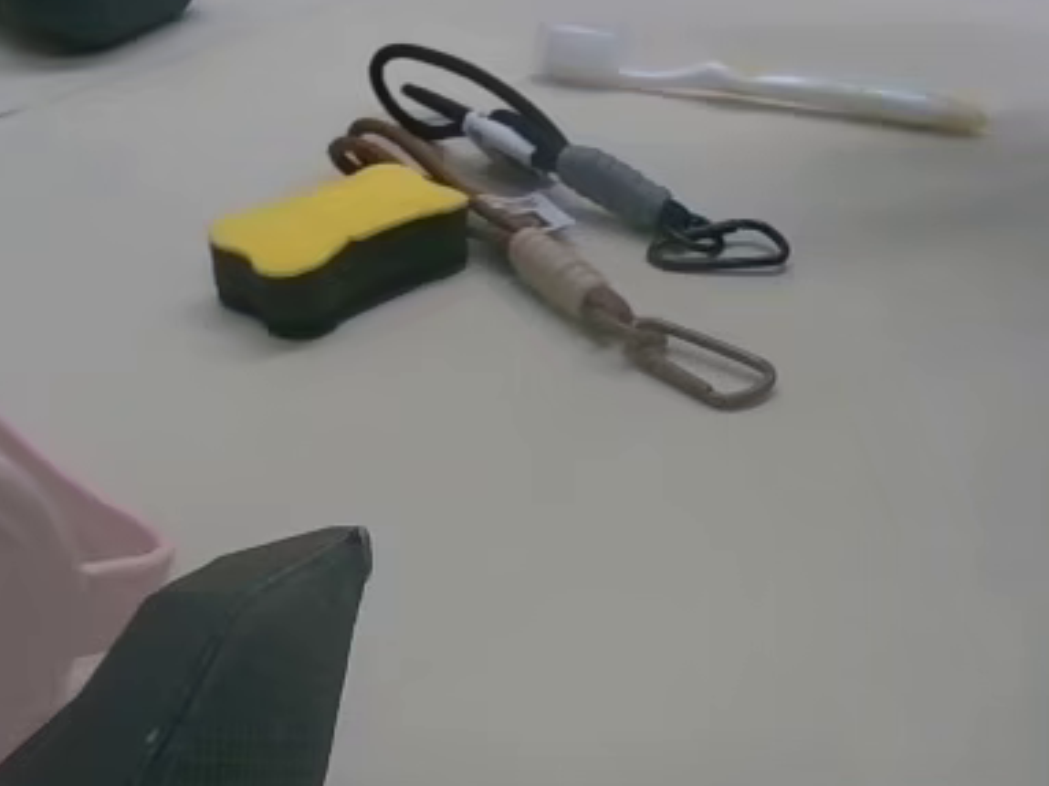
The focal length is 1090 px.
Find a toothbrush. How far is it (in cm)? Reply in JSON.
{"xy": [582, 53], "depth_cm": 40.8}
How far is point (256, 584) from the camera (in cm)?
7.7
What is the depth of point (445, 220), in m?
0.275
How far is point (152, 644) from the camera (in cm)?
7.0
